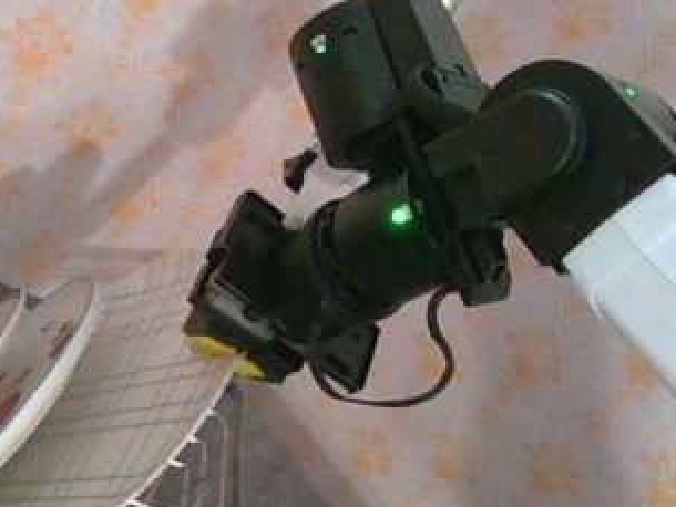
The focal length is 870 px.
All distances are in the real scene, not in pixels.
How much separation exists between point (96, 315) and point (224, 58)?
1.000 ft

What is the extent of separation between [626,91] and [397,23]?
100mm

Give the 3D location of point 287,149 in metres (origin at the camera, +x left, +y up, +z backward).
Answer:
(0.051, 0.100, -0.849)

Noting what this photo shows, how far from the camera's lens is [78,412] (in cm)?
53.2

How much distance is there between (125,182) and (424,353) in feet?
1.043

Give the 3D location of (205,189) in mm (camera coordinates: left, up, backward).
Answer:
(125, 60, -813)

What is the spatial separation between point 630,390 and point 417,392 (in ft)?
0.645

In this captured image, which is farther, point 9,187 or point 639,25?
point 639,25

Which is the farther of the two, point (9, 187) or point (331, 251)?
point (9, 187)

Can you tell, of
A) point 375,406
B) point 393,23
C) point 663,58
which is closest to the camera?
point 393,23

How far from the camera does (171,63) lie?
69.9cm

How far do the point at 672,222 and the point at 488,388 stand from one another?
0.497 m

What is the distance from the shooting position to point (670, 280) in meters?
0.311

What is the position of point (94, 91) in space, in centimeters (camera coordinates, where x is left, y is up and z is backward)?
(19.0, 12.6, -66.6)

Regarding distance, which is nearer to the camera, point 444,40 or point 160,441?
point 444,40

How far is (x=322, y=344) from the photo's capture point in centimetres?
43.5

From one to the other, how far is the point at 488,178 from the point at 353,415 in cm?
58.3

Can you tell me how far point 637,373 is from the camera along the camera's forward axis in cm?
70.9

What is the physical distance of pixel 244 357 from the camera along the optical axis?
45.7 centimetres

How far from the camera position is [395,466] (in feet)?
2.778

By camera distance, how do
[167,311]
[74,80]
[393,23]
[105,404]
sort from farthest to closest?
[74,80]
[167,311]
[105,404]
[393,23]

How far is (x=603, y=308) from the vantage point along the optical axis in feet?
1.054

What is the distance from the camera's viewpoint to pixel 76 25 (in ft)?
2.039
